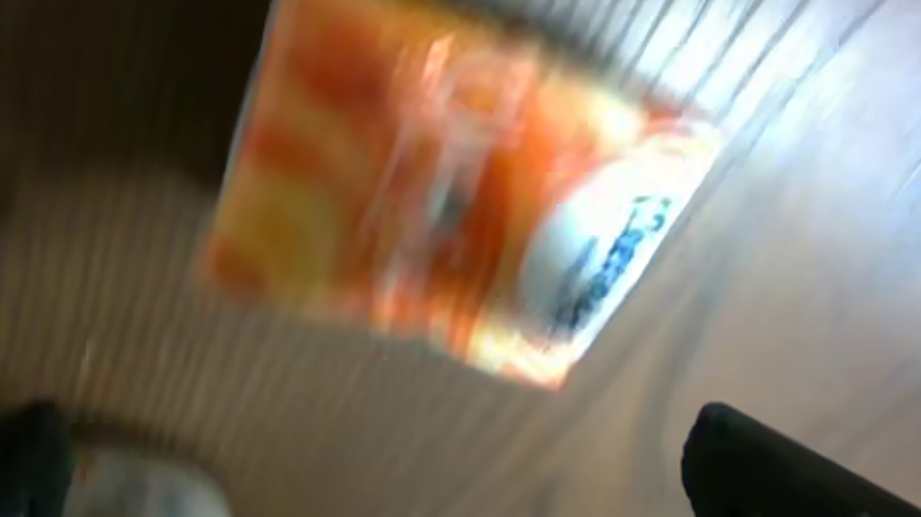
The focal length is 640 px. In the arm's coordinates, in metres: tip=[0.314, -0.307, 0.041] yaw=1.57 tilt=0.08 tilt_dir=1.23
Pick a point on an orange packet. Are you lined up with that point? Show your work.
Orange packet: at (449, 194)
Going straight down, the gripper lands at: (354, 268)
Offset right in the picture ≈ 0.013 m
Offset up in the picture ≈ 0.033 m
Picture right, in the arm's axes = (cos(yaw), sin(yaw)) = (cos(1.57), sin(1.57)) = (0.001, 1.000)
Picture up, in the arm's axes = (-sin(yaw), cos(yaw)) = (-1.000, 0.001)
Move = offset right × picture right + offset up × picture up = 0.013 × (0.001, 1.000) + 0.033 × (-1.000, 0.001) = (-0.033, 0.013) m
Target = tip + move = (0.314, -0.307) + (-0.033, 0.013) = (0.281, -0.294) m
Length of the move = √((-0.033)² + 0.013²) = 0.035 m
Lined up (within 0.02 m)? 0.035 ≥ 0.02, so no
